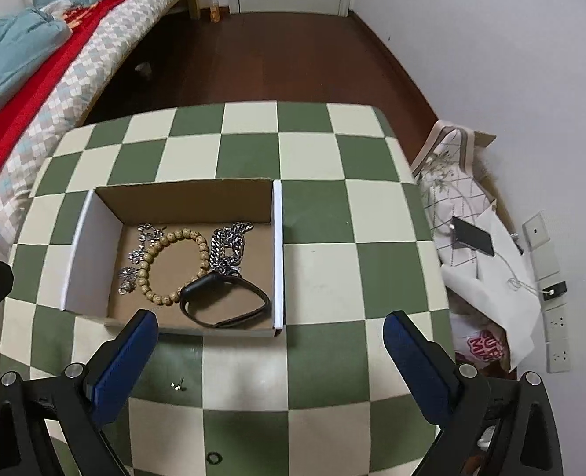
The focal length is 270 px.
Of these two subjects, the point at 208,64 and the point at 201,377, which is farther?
the point at 208,64

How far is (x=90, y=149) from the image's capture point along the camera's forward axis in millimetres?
295

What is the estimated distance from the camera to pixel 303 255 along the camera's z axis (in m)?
0.256

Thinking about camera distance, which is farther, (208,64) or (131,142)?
(208,64)

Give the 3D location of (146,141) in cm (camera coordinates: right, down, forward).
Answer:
(-19.1, -12.8, 30.4)

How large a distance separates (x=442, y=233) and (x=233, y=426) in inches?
23.23

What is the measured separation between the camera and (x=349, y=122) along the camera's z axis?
34.3 cm

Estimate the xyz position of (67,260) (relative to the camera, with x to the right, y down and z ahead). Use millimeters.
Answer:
(-252, 27, 226)

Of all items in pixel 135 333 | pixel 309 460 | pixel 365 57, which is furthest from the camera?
pixel 365 57

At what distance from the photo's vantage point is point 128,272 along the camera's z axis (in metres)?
0.229

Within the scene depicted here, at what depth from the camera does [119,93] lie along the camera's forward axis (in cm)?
97.6

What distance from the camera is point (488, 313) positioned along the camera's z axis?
435 mm

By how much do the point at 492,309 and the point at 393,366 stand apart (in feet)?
1.271

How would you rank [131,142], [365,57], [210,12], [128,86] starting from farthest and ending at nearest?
[210,12], [365,57], [128,86], [131,142]

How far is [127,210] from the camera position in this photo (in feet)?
0.743

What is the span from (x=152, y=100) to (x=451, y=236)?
1.210 meters

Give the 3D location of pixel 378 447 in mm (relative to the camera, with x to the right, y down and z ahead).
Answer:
(82, 188, 182)

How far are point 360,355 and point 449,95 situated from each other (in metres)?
1.040

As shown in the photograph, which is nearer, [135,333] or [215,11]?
[135,333]

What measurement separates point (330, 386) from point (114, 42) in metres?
0.889

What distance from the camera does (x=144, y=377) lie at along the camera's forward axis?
0.630ft

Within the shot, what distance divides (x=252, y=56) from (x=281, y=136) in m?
1.153

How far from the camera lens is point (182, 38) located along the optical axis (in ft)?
4.104
